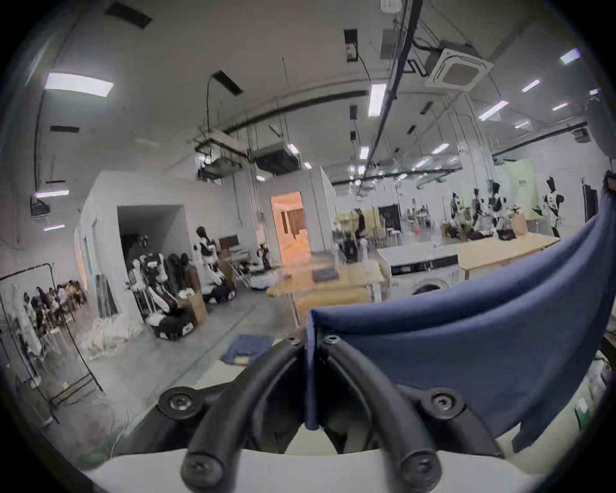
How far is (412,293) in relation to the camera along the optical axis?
120.0 cm

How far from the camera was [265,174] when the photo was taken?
20.652ft

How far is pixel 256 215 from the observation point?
5994 mm

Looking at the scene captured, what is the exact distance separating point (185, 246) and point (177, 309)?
8.150ft

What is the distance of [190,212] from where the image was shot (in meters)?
4.165

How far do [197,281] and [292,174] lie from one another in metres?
4.571

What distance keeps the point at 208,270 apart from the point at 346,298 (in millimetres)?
2794

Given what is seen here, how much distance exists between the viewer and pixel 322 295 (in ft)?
6.436

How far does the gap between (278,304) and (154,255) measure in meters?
2.126

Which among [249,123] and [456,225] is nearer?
[249,123]

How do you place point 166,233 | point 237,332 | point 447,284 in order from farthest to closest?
point 166,233, point 237,332, point 447,284

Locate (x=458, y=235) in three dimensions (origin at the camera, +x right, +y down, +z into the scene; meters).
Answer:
(4.957, -0.377, 4.709)

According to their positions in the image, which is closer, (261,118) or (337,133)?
(261,118)

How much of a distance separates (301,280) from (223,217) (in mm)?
4727

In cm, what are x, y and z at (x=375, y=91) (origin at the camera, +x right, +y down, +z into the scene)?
(120.5, -277.7, 234.5)

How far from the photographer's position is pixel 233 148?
3975 mm

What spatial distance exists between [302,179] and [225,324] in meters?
5.126

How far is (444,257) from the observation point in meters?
1.105

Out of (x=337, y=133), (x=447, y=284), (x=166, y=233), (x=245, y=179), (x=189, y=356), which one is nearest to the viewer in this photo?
(x=447, y=284)

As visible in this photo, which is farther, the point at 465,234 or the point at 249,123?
the point at 465,234

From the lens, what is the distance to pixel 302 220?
21.324ft

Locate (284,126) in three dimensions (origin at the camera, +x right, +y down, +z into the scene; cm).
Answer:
(-92.7, -464.6, 605.4)

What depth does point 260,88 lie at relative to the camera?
3692 millimetres
